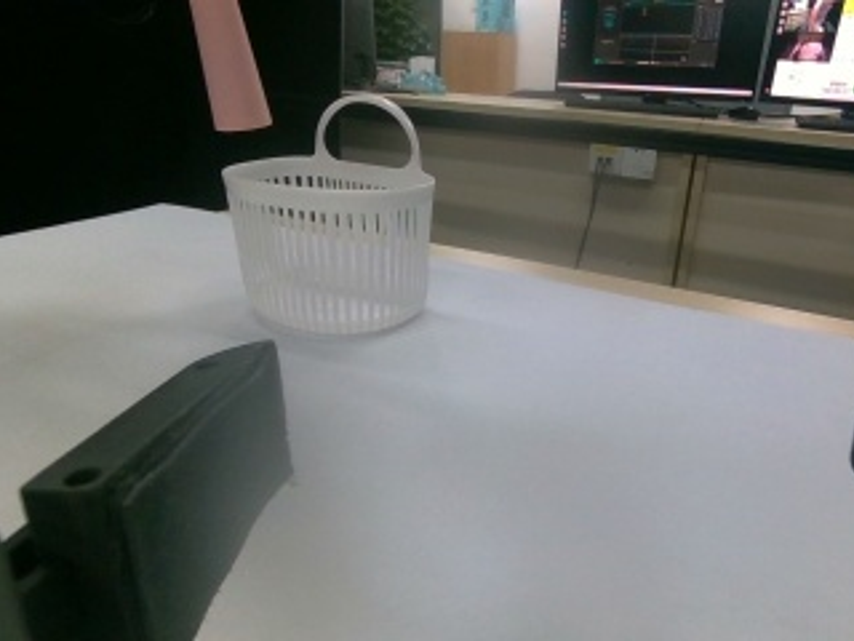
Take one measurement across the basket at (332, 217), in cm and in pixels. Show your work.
Physical span ≈ 12.7 cm
Edges: (235, 238), (431, 200)
Apparent span = √((431 - 235)² + (238 - 200)²) = 200 px
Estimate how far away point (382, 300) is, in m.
0.363
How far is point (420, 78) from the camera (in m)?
1.968
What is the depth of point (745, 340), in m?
0.396
